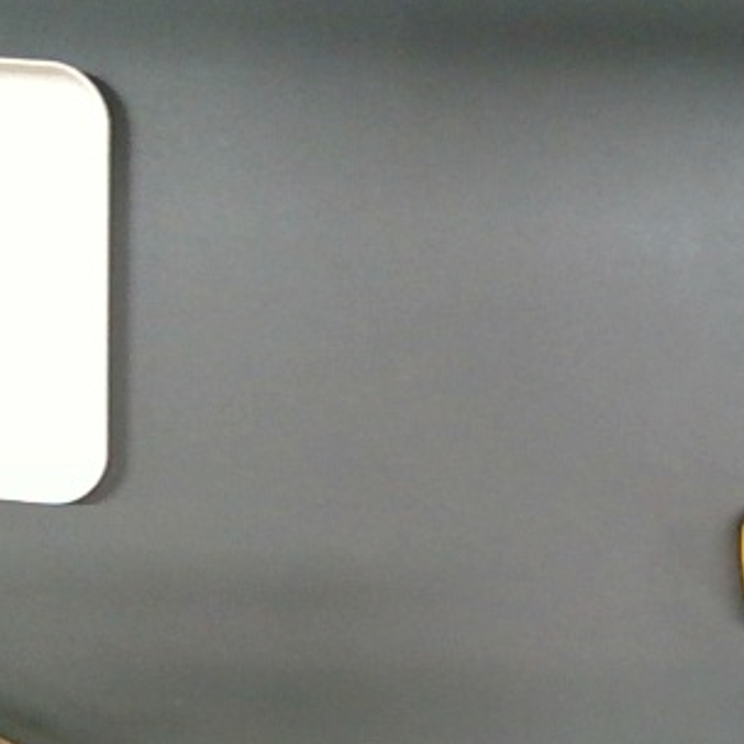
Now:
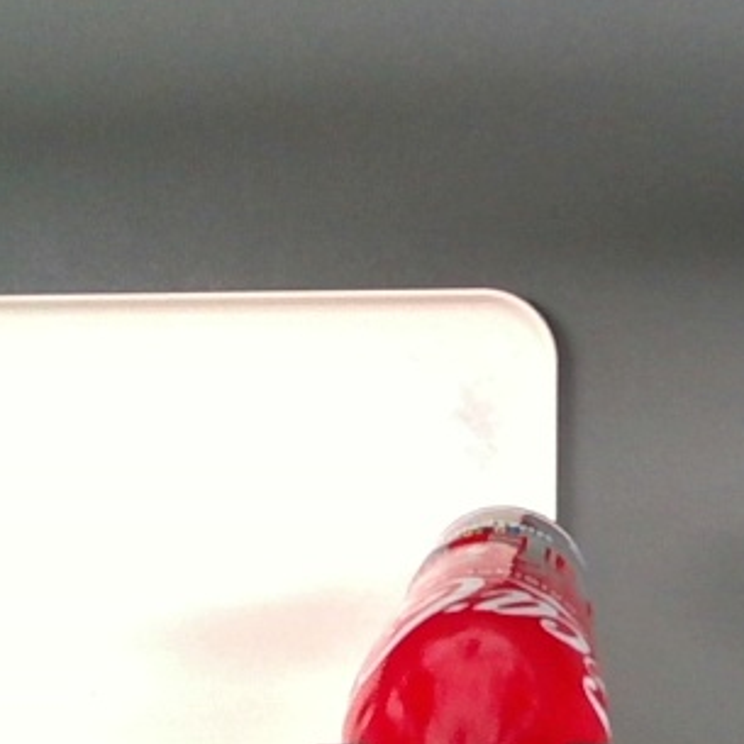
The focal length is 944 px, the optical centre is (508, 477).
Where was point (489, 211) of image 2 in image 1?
[47, 1]
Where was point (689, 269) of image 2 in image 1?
[203, 62]
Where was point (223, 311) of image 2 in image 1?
out of view
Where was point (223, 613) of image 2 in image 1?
out of view
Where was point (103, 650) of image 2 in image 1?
out of view
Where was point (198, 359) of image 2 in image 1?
out of view
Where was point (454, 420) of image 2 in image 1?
[18, 171]
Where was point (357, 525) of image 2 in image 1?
out of view
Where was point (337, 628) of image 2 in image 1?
out of view
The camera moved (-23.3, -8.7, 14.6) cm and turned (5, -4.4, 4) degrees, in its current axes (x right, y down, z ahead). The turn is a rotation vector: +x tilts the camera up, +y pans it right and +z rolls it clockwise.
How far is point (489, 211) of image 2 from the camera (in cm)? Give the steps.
In image 1: (47, 1)
Lens distortion: small
Without the rotation = (47, 1) rotated by (-5, 4.4, -4) degrees = (122, 142)
Shift in x = 122 - 489 = -367 px
Pixels from centre = 122 - 508 = -386 px
Depth = (focal length · move right - pixels from centre · move ahead) / shift = (944 · (-23.3) - (-386) · 14.6) / (-367) = (-21995.2 - (-5635.6)) / (-367) = -16359.6 / (-367) = 44.6 cm
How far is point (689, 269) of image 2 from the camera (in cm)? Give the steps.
In image 1: (203, 62)
Lens distortion: small
Without the rotation = (203, 62) rotated by (-5, 4.4, -4) degrees = (266, 183)
Shift in x = 266 - 689 = -423 px
Pixels from centre = 266 - 508 = -242 px
Depth = (focal length · move right - pixels from centre · move ahead) / shift = (944 · (-23.3) - (-242) · 14.6) / (-423) = (-21995.2 - (-3533.2)) / (-423) = -18462 / (-423) = 43.6 cm
